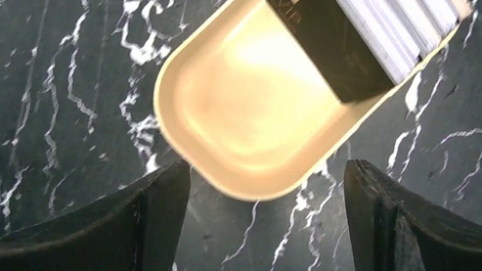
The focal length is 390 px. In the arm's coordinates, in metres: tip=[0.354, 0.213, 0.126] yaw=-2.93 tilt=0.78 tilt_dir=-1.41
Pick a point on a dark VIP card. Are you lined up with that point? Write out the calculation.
Dark VIP card: at (302, 1)
Spot straight below the gripper: (261, 131)
Error right in the image ≈ 0.022 m
Error up in the image ≈ 0.078 m
Image right, in the arm's axes = (cos(yaw), sin(yaw)) = (cos(-2.93), sin(-2.93)) = (-0.978, -0.210)
Image up, in the arm's axes = (-sin(yaw), cos(yaw)) = (0.210, -0.978)
Move = error right · image right + error up · image up = 0.022 · (-0.978, -0.210) + 0.078 · (0.210, -0.978) = (-0.005, -0.081) m
New position = tip + move = (0.354, 0.213) + (-0.005, -0.081) = (0.349, 0.132) m
Length of the move = √((-0.005)² + (-0.081)²) = 0.081 m
Lined up (within 0.02 m)? 0.081 ≥ 0.02, so no
